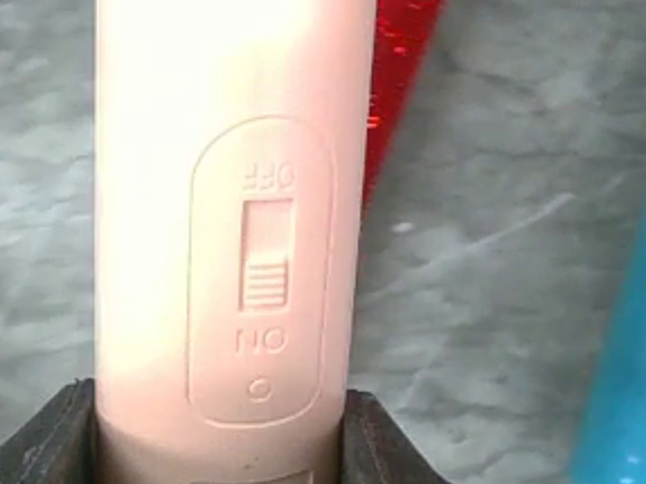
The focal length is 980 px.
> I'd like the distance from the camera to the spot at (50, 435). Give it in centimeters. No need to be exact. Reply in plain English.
Seen from the camera, the spot at (50, 435) lies at a depth of 12 centimetres.
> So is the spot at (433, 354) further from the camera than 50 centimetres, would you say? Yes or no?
No
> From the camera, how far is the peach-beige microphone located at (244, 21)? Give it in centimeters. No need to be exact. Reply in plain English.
The photo places the peach-beige microphone located at (244, 21) at a depth of 11 centimetres.
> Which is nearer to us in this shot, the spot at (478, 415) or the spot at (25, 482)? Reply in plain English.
In the depth comparison of the spot at (478, 415) and the spot at (25, 482), the closer one is the spot at (25, 482).
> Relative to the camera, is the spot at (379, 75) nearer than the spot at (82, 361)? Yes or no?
Yes
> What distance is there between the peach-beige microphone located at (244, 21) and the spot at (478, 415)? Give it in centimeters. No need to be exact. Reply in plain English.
distance from the peach-beige microphone located at (244, 21) to the spot at (478, 415) is roughly 19 centimetres
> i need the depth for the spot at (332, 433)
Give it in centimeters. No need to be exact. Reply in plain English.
The distance between the camera and the spot at (332, 433) comes out to 13 centimetres.
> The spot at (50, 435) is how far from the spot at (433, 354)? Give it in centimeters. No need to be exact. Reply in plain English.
The spot at (433, 354) and the spot at (50, 435) are 17 centimetres apart.
